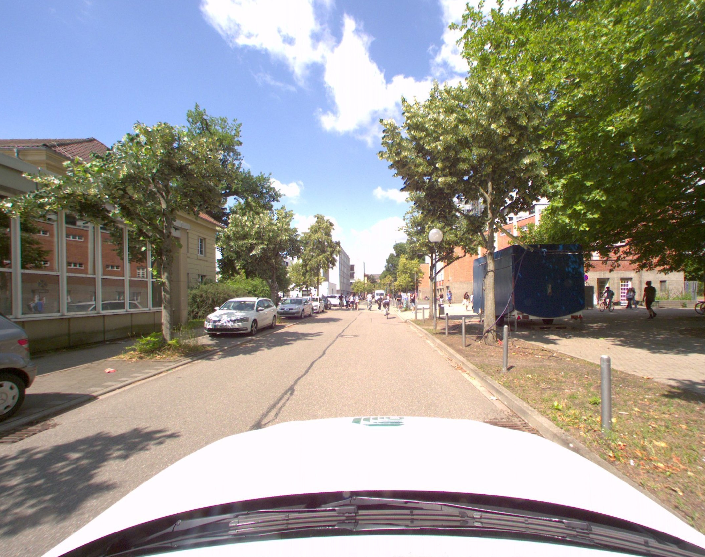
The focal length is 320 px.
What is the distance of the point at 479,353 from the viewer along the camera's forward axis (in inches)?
289

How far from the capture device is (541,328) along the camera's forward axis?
11081 millimetres

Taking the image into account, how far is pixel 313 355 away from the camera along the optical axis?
834 centimetres

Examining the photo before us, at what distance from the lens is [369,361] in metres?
7.37

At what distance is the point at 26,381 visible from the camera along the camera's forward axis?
459 centimetres

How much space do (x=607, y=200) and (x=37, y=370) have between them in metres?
11.0

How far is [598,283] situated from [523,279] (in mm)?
22463

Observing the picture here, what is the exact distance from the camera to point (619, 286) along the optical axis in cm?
2673

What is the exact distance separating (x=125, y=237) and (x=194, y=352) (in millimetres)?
6211

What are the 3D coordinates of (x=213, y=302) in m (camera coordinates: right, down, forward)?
(-8.33, 1.46, 19.94)

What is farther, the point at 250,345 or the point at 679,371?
the point at 250,345

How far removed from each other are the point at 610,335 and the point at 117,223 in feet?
42.7

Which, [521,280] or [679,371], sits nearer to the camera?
[679,371]

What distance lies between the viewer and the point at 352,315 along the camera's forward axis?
2510 centimetres

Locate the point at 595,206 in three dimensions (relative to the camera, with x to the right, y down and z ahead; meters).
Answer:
(5.92, -1.72, 7.50)

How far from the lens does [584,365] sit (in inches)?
214

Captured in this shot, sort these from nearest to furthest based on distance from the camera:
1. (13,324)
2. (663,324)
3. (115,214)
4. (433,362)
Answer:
(13,324) → (433,362) → (115,214) → (663,324)

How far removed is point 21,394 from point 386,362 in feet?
19.4

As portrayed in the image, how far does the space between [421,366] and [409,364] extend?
290 mm

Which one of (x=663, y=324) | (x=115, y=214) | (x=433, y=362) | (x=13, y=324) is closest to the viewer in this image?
(x=13, y=324)

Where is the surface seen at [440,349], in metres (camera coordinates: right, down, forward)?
(2.49, 1.98, 8.82)

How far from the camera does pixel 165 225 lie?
9.05m

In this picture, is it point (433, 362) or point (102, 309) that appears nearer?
point (433, 362)
